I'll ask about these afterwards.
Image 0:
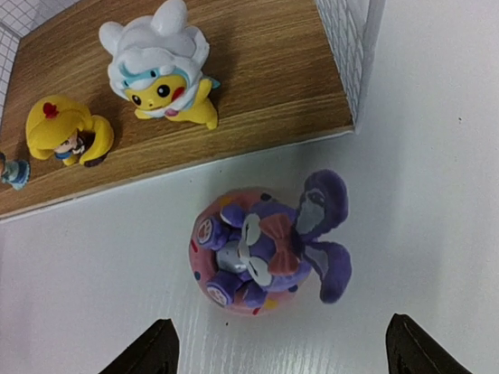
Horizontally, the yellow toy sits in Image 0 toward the left.
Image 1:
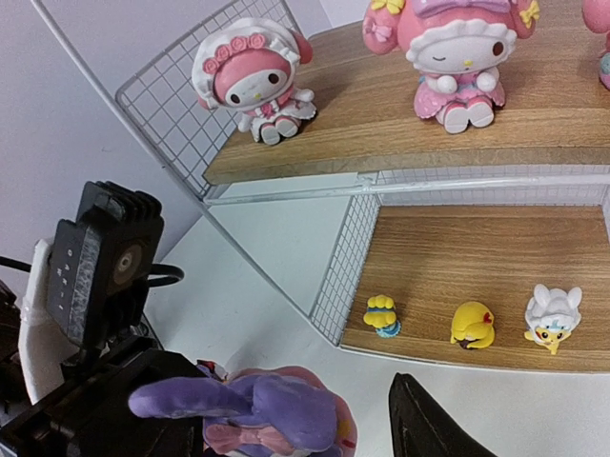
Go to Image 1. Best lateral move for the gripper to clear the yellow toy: left.
